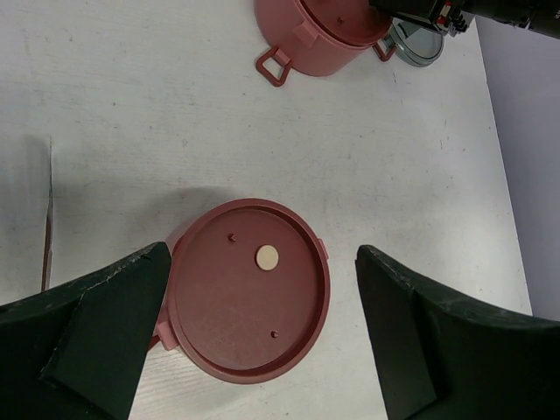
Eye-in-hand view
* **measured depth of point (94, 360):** 0.091 meters
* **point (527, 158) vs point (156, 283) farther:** point (527, 158)
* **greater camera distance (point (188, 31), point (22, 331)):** point (188, 31)
